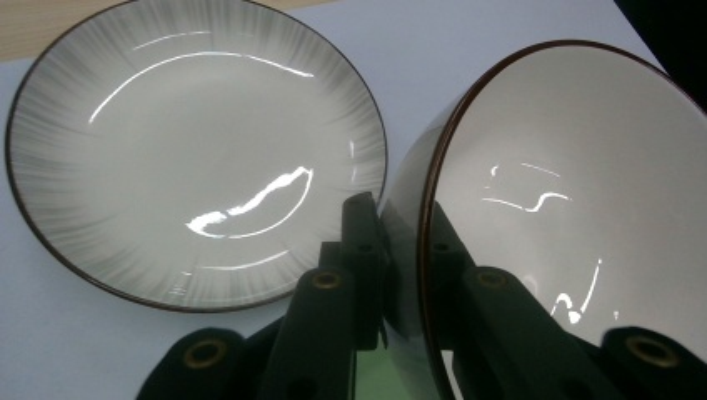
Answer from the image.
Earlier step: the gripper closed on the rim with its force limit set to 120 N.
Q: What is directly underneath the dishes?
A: A plain pale white-blue sheet
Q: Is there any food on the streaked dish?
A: No, it's empty.
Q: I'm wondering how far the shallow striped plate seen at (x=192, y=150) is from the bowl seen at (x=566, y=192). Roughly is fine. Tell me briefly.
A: About 18 cm, straight-line.
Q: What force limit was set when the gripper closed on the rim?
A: The force limit was set to 120 N.
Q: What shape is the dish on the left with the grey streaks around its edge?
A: Round
